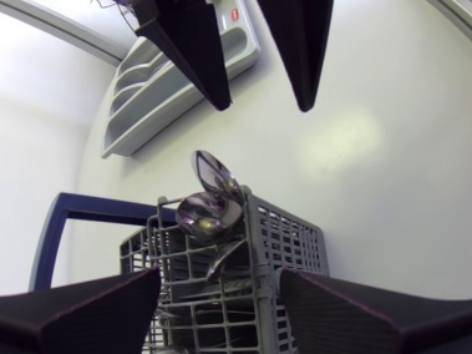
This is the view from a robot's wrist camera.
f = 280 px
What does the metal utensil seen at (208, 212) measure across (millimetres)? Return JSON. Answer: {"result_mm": 32}
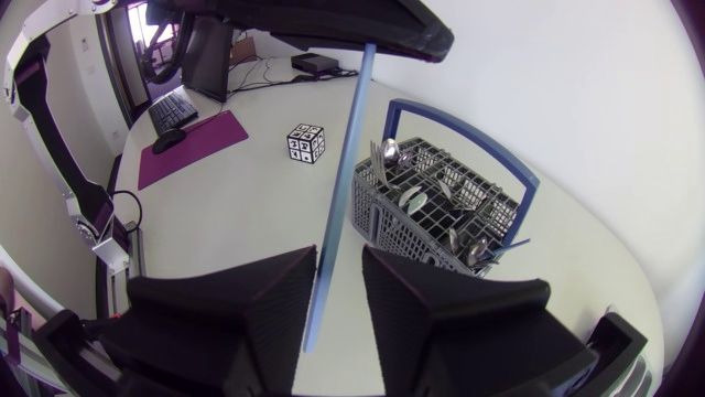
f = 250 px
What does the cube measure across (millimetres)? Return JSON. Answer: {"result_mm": 80}
